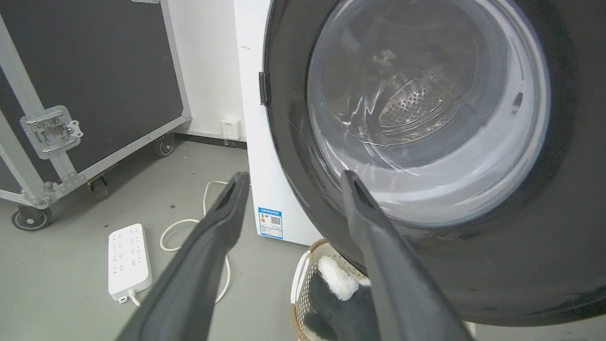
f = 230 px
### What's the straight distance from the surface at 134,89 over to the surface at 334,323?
Approx. 102.0 cm

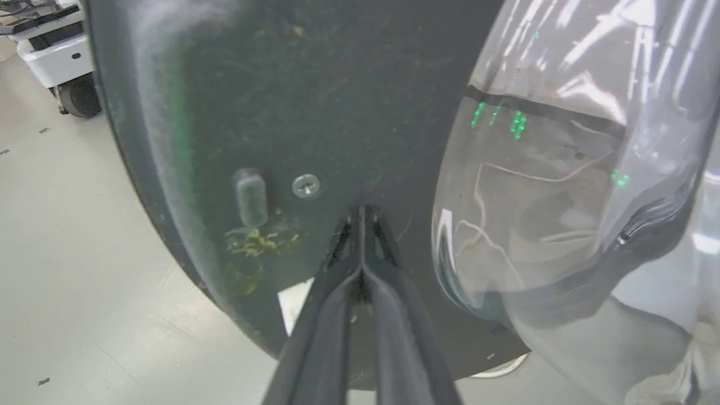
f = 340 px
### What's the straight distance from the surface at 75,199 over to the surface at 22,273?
Approx. 27.7 cm

